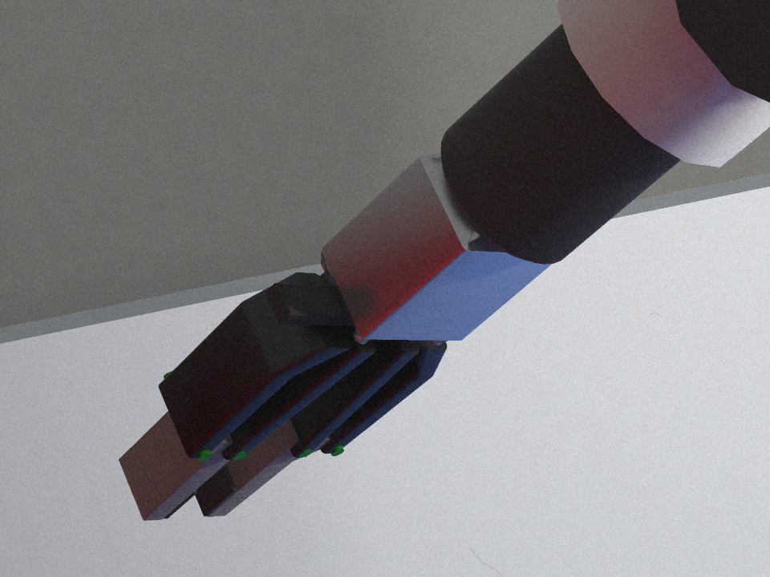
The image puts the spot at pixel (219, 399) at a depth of 75.8 cm.
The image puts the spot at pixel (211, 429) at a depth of 76.1 cm.
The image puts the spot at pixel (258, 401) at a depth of 75.2 cm.
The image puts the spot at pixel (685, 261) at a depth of 125.4 cm.
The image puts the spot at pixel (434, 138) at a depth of 305.0 cm.
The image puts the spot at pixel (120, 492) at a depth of 113.7 cm.
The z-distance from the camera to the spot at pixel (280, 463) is 81.0 cm.
